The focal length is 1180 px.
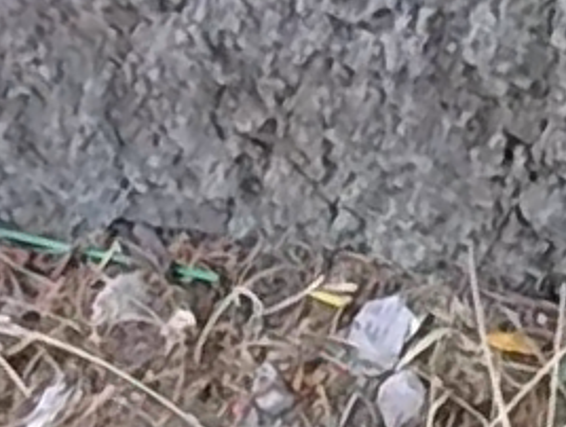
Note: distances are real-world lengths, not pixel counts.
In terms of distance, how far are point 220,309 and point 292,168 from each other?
14.8 centimetres

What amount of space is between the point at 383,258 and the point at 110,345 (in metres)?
0.27

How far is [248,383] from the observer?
1060 millimetres

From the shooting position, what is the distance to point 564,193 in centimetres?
100.9

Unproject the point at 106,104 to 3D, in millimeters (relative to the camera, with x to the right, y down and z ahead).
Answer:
(-161, -100, 1108)

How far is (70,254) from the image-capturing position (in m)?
1.19

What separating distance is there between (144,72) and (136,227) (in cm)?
17.6

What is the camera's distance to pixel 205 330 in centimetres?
109.9

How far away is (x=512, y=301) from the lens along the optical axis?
107.4 centimetres

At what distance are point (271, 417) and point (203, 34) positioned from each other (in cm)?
33.7

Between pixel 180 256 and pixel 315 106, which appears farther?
pixel 180 256

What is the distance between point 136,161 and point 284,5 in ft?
0.79

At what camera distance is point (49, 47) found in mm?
1081

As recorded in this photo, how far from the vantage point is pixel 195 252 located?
45.26 inches

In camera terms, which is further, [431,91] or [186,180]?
[186,180]

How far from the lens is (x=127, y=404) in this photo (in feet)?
3.51

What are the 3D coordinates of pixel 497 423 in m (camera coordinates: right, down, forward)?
(0.184, 0.181, 0.999)

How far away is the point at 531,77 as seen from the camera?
0.95m

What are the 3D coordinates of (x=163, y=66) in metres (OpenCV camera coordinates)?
(-0.105, -0.130, 1.066)

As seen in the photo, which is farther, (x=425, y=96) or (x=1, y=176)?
(x=1, y=176)

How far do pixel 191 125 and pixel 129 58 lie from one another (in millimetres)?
83
